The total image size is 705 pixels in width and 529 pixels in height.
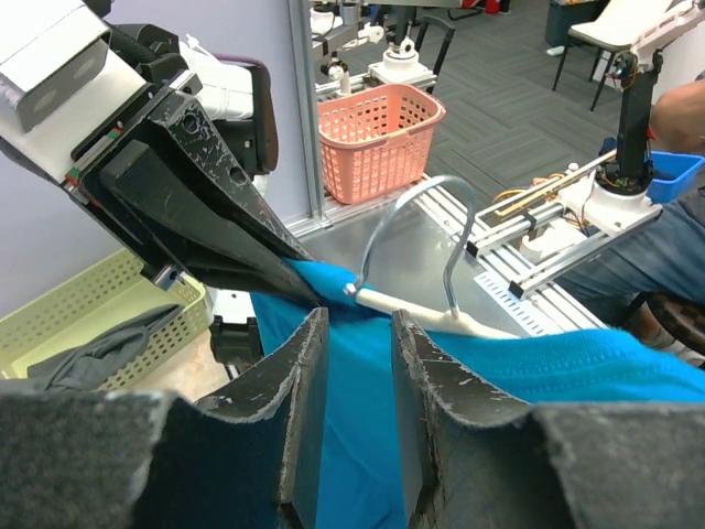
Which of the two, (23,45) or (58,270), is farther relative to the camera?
(58,270)

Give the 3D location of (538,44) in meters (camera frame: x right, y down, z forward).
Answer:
(1.643, -2.013, 3.890)

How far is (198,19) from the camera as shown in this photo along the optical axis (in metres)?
0.603

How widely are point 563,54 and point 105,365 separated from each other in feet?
12.490

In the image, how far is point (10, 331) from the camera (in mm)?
683

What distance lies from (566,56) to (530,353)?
4.291 metres

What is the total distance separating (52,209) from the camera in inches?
26.28

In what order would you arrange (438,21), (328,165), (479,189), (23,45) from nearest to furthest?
(23,45), (328,165), (438,21), (479,189)

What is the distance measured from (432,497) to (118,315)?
0.832m

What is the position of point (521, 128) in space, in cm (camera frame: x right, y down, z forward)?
(108.1, -90.4, 283.0)

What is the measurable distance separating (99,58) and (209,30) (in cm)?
54.2

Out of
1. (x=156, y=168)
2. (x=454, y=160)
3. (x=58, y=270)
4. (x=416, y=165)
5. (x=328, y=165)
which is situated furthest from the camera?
(x=454, y=160)

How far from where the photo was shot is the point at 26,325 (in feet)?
2.294

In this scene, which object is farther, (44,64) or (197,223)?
(197,223)

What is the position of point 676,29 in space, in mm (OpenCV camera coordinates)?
(475, -352, 636)

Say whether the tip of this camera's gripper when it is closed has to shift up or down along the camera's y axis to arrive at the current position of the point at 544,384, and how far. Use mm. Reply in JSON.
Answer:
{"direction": "down", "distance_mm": 24}

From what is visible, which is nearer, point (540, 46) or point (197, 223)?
point (197, 223)

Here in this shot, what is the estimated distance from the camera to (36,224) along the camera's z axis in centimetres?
66.8

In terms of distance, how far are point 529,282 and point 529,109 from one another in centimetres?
265.1

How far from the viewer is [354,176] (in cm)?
90.9

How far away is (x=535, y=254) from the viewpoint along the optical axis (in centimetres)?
86.9

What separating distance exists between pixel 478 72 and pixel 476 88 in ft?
1.049

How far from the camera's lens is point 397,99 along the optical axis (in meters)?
1.044

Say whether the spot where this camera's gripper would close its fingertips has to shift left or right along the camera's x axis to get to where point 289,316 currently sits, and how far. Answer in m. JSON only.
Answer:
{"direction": "left", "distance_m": 0.040}

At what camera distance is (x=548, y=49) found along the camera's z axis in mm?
3803

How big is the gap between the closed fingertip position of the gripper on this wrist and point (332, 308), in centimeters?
8.2

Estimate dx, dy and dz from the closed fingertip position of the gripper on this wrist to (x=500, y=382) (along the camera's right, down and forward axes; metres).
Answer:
(0.054, 0.026, 0.017)
